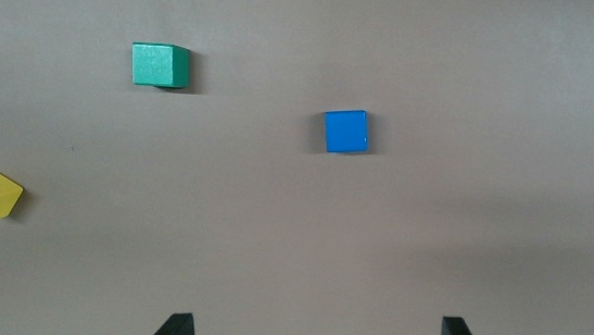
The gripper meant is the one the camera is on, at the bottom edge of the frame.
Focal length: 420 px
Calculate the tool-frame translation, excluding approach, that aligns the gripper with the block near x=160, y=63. left: 8.3in and up: 5.9in
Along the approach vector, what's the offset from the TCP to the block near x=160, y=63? 13.9in
